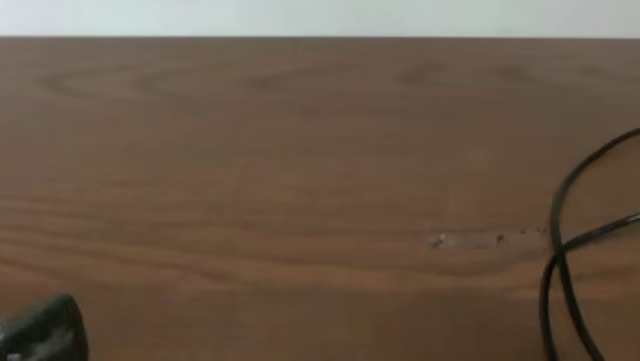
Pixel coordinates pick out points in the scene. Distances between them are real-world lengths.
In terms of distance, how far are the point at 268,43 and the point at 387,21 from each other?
0.123 metres

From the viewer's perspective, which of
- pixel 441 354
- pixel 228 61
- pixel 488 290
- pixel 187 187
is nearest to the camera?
pixel 441 354

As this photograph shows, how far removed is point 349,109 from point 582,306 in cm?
24.7

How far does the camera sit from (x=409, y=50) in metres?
0.574

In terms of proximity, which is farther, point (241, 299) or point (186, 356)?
point (241, 299)

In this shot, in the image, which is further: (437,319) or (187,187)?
(187,187)

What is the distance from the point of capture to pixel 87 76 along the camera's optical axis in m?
0.565

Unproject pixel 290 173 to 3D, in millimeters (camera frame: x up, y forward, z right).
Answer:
(6, 419, -19)

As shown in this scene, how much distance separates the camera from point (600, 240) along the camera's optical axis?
0.342 m

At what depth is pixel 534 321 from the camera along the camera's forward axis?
30.0 centimetres

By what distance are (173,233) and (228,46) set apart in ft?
0.930

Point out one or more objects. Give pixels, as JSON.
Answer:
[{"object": "black cable", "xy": [558, 204]}]

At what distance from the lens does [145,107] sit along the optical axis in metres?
0.509

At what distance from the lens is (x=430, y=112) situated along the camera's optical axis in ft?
1.561

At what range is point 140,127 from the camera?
484 millimetres

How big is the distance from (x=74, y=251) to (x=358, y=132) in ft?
0.691

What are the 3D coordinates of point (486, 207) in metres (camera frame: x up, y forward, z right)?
(-0.017, 0.374, 0.107)

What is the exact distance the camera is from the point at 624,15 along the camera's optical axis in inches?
22.05
